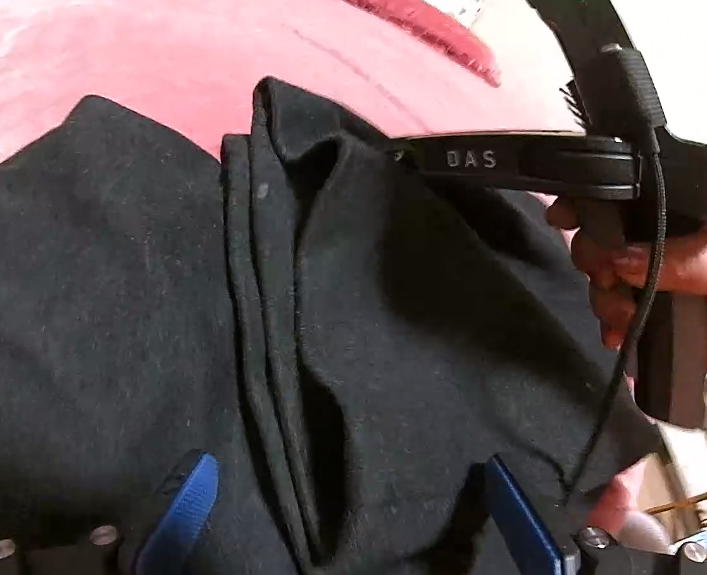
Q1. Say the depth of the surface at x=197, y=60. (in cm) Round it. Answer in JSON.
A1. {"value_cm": 33}

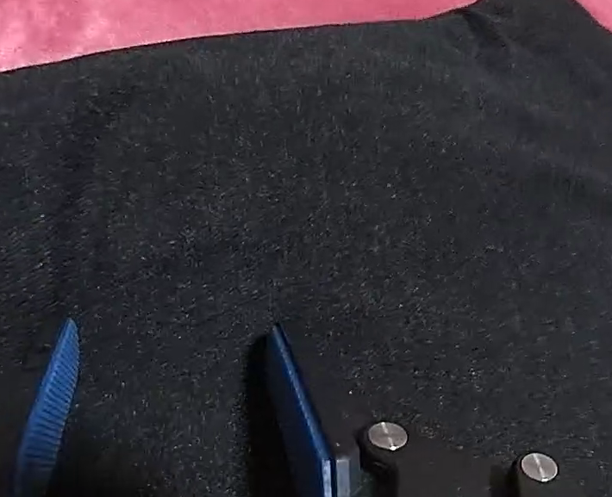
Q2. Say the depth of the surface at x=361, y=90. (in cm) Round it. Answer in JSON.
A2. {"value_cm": 18}

